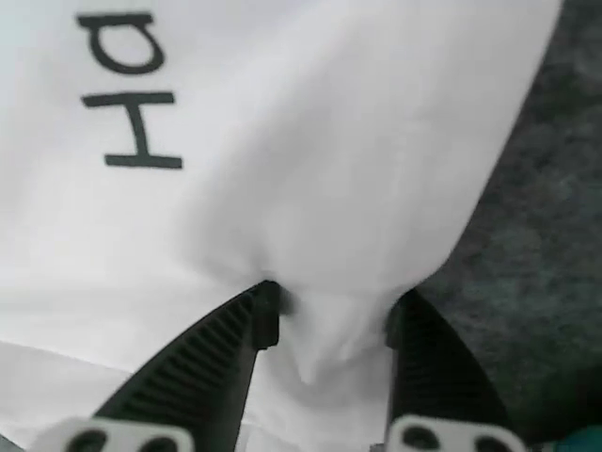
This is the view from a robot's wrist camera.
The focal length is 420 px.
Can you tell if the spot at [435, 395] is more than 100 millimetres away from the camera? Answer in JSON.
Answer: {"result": false}
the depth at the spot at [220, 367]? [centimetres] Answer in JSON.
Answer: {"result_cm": 9.5}
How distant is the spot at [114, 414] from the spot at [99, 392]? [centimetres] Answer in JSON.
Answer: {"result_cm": 10.3}
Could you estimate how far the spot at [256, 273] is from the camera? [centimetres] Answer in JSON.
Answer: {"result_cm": 13.4}
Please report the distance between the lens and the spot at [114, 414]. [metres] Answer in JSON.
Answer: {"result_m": 0.079}
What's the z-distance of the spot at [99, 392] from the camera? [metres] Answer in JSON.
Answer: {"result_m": 0.166}
